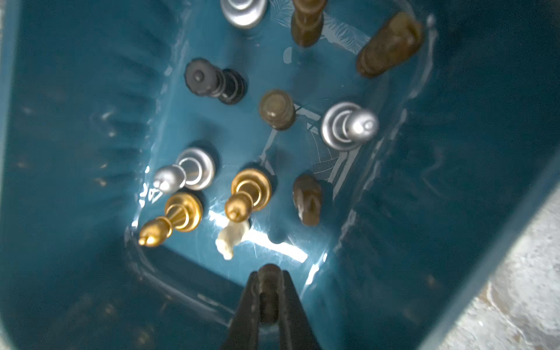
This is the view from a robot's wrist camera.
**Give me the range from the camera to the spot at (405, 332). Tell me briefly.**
Somewhere near 2.7 inches.

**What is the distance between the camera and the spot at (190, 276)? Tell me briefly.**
Somewhere near 5.6 inches.

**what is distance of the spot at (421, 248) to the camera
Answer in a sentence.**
It's 3.0 inches away.

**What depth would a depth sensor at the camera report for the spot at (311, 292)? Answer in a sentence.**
That's 5.2 inches.

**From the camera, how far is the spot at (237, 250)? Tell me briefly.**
5.3 inches from the camera.

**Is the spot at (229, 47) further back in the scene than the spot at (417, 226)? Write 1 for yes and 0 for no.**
1

